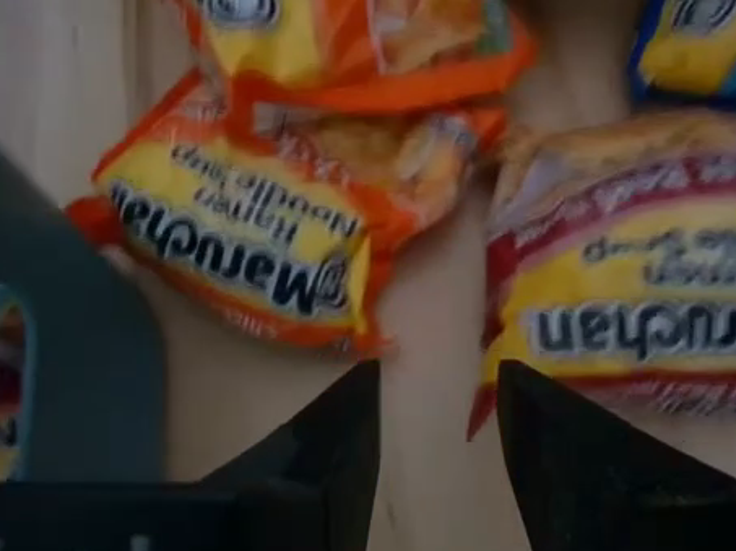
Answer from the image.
My fingers reach the orange-print packet at (259, 244) once I move 5.2 cm to the left, 1.7 cm up and 5.4 cm forward.
My fingers reach the red-print packet at (689, 317) once I move 6.4 cm to the right, 0.4 cm up and 2.8 cm forward.
